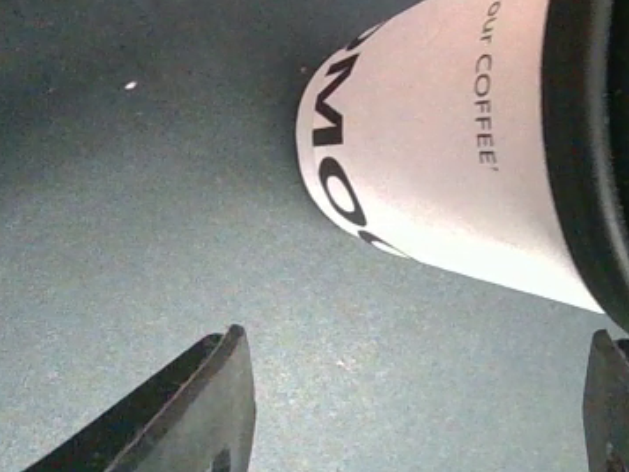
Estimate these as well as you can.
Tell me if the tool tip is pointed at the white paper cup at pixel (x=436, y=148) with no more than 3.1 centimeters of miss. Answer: Yep.
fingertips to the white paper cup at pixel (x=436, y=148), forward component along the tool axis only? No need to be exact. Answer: 4 centimeters.
